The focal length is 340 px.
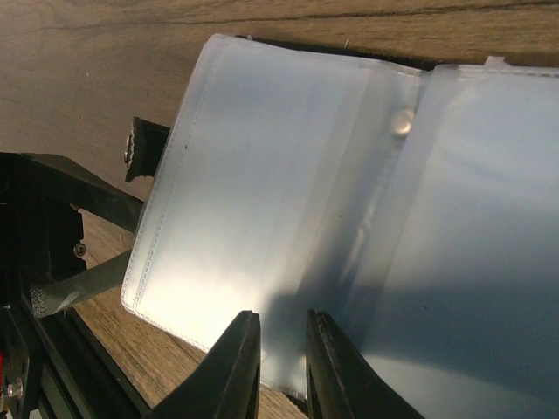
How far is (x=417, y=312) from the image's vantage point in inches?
2.93

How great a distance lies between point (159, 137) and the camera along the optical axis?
123 mm

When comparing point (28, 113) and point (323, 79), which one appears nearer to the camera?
point (323, 79)

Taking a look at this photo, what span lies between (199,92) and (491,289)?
98mm

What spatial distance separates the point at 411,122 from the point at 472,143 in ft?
0.047

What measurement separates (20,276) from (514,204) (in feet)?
0.566

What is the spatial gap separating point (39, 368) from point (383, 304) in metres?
0.289

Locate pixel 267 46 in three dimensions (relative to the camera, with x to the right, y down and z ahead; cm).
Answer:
(-0.3, -5.0, 10.5)

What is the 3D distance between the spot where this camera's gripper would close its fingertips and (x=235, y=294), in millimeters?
18

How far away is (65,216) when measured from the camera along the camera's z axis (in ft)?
0.453

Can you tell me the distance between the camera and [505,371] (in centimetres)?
6.7

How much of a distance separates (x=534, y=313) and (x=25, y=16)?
0.433 m

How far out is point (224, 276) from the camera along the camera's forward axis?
102mm

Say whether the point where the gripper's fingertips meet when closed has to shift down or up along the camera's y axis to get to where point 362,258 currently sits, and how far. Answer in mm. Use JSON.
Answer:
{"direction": "up", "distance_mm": 22}

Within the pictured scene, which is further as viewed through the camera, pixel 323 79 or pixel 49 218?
pixel 49 218

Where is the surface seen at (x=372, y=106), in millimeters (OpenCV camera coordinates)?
(23, -25, 84)

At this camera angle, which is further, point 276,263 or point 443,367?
point 276,263

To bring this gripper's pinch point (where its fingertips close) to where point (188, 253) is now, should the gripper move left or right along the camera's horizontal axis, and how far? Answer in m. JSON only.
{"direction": "left", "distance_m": 0.030}

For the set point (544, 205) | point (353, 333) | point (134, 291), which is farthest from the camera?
point (134, 291)

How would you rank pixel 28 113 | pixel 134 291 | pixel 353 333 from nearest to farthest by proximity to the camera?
pixel 353 333 < pixel 134 291 < pixel 28 113

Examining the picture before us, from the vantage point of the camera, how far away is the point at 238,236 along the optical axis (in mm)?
101

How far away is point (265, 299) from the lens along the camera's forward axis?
9.6 centimetres

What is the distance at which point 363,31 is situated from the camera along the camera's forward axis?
3.82 inches

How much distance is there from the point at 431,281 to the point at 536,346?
0.021 metres

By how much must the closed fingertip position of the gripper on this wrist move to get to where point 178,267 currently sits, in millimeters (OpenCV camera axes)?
(-33, -16, 13)

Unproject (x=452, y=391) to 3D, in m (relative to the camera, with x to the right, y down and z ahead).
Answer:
(0.037, 0.039, 0.072)

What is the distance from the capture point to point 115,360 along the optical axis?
188 mm
